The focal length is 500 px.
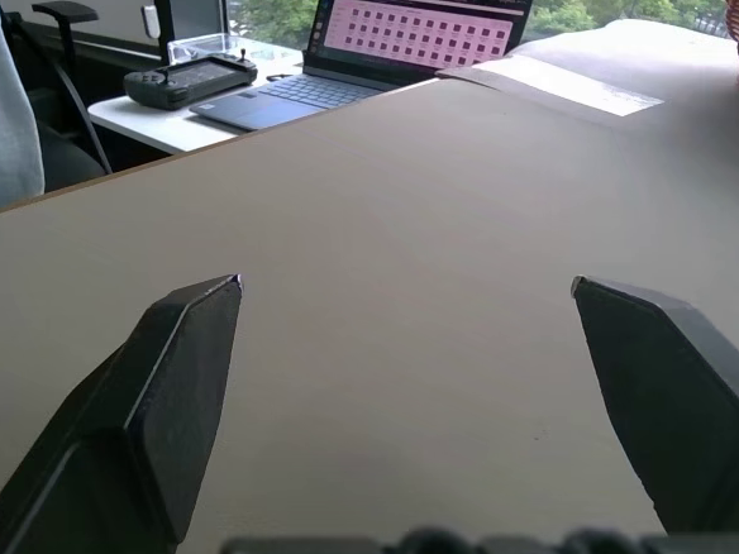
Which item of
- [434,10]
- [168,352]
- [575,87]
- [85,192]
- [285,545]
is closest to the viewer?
[285,545]

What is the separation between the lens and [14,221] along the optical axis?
0.215 metres

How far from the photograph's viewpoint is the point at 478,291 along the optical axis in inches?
8.11

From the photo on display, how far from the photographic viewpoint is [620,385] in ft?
0.285

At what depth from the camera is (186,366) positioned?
0.075m

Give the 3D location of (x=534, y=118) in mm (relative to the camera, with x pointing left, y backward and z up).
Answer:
(-134, -403, 130)

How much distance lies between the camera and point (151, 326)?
7.3 centimetres

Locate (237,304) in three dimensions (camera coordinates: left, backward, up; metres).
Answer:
(0.027, -0.103, -0.006)

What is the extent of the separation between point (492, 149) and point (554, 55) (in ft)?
1.032

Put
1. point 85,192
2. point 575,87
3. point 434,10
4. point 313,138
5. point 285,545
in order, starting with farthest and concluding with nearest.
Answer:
1. point 434,10
2. point 575,87
3. point 313,138
4. point 85,192
5. point 285,545

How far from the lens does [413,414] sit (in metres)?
0.153

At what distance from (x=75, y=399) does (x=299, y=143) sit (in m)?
0.272

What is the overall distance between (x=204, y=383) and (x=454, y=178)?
238 millimetres

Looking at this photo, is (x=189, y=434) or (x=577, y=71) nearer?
(x=189, y=434)

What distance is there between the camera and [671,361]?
0.074 meters

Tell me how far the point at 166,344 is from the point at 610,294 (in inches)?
2.99

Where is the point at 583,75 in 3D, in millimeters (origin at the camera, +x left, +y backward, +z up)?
(-222, -511, 210)

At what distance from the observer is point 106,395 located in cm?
6.2

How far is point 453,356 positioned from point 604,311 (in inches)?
3.36

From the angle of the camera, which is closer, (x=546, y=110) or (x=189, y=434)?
(x=189, y=434)

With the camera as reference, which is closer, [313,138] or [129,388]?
[129,388]

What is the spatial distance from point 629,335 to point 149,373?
7.6 centimetres

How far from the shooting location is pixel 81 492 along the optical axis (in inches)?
2.30
